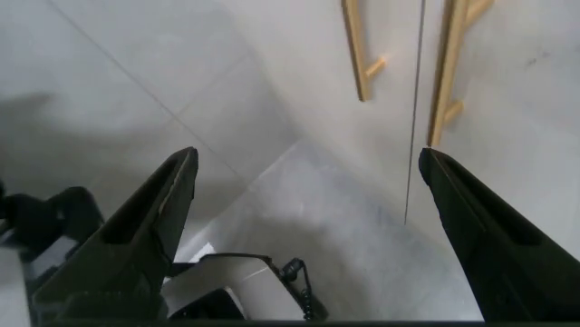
**Range to the spot at pixel [210, 35]? Report lengths in m. Format: JSON**
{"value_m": 0.528}

**Say the depth of the spot at pixel [269, 241]. Report lengths in m. Format: JSON**
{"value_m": 0.892}

**The spot at pixel [62, 45] — depth? Report lengths in m. Format: JSON**
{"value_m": 0.424}

**What's the z-distance of the spot at pixel [14, 94] from the camera? Report lengths in m. Format: JSON**
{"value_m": 0.444}

**Which is closest to the camera between the spot at pixel [331, 215] and the spot at pixel [65, 120]? Format: JSON**
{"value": "spot at pixel [65, 120]"}

**Distance of the spot at pixel [127, 70] from the lens? Report lengths in m. Format: JSON**
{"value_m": 0.495}

**how far between the spot at pixel [14, 94] and the spot at pixel [62, 45]
Report lengths in m. Format: JSON**
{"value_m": 0.111}

